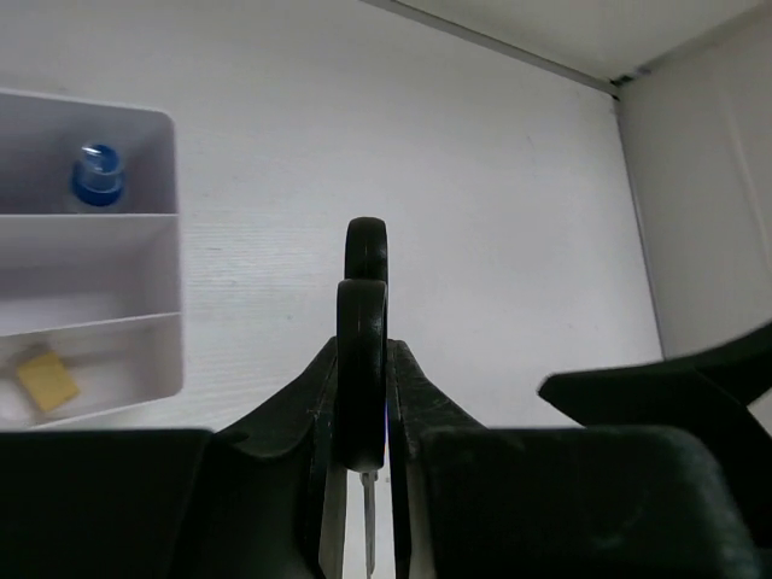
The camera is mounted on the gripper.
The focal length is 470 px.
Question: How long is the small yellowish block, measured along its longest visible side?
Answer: 0.032 m

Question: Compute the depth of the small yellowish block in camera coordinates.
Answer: 0.284 m

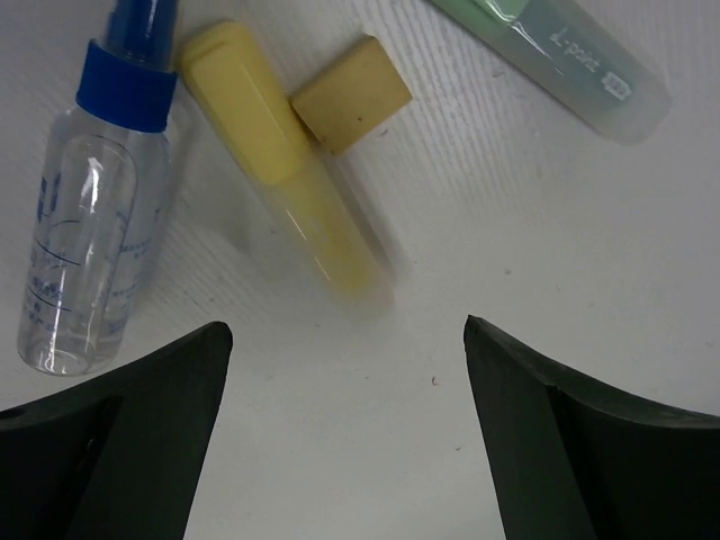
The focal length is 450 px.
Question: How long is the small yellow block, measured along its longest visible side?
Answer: 0.032 m

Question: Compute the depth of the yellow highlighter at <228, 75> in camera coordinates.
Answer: 0.124 m

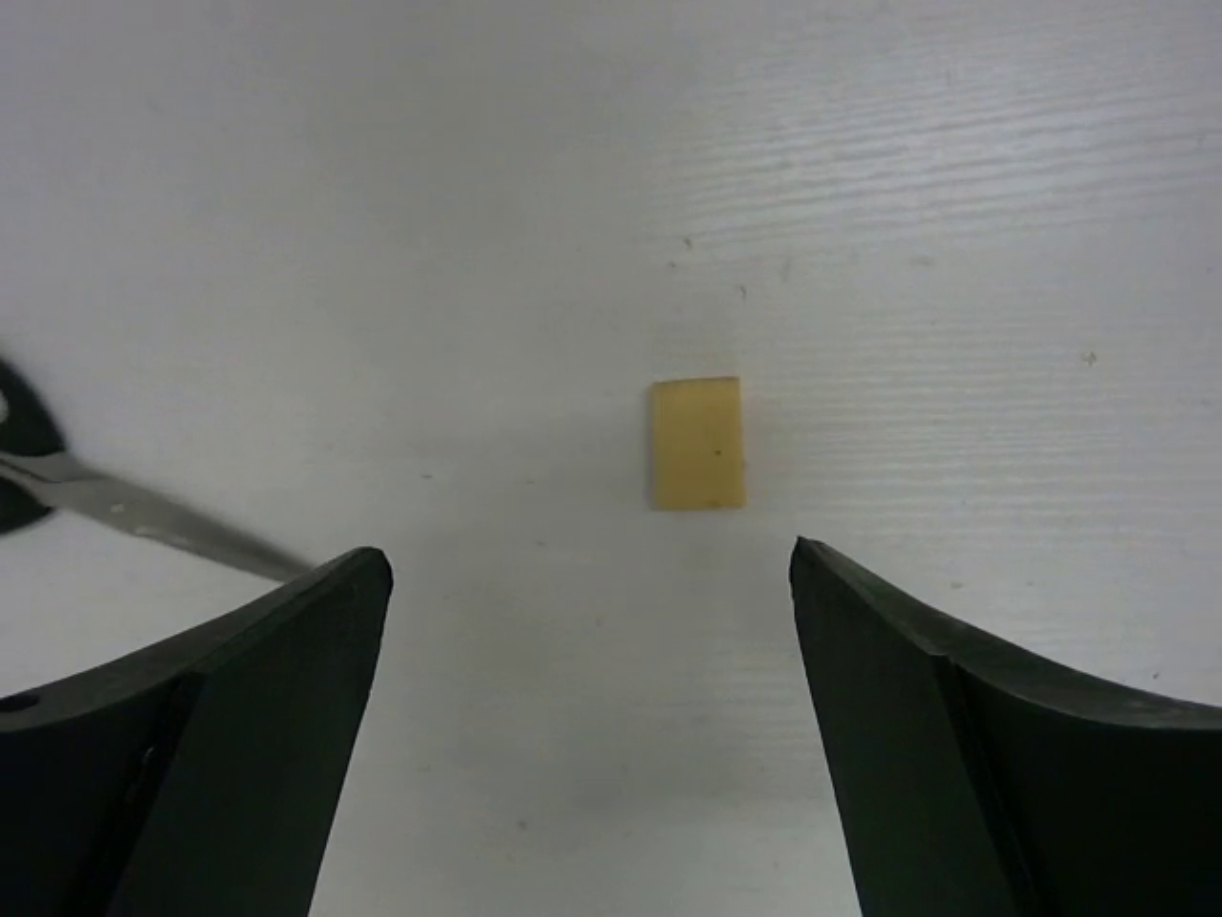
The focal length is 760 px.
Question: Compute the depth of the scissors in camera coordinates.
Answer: 0.228 m

